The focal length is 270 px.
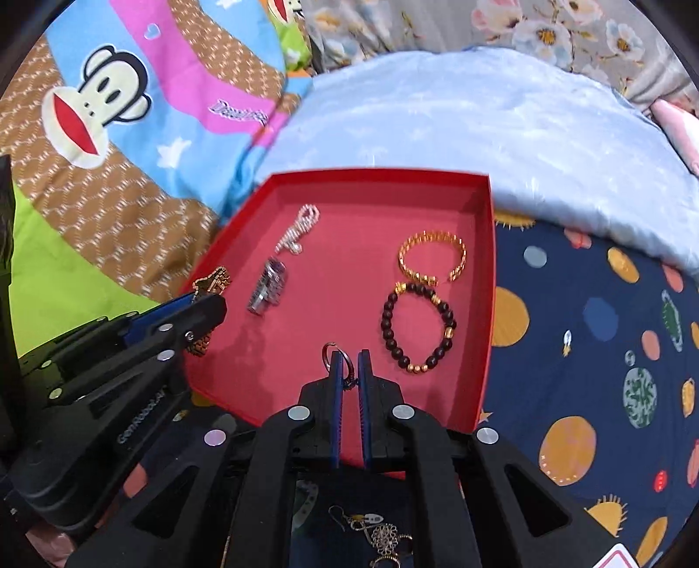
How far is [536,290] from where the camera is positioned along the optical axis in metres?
0.19

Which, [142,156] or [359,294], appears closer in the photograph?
[359,294]

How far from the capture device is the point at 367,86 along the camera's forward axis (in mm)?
471

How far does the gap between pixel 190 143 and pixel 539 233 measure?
0.46m

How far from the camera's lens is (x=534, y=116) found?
29.9 centimetres

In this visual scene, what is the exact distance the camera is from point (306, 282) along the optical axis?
9.52 inches

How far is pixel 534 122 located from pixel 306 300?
425 millimetres

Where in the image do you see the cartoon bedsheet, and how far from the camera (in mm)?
(238, 111), 354 mm

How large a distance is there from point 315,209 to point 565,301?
10.47 inches

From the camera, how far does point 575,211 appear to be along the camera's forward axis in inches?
7.45

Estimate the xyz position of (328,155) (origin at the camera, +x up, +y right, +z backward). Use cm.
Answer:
(16.7, -2.7, -29.6)

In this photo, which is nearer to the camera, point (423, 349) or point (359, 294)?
point (423, 349)

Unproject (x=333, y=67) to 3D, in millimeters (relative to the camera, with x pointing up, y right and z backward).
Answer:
(844, -62, -746)

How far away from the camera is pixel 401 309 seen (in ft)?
0.67

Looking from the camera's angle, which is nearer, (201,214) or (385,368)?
(385,368)

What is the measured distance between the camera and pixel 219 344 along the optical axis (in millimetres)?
223

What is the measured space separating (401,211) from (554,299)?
0.565 feet

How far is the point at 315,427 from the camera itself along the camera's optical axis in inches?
3.00
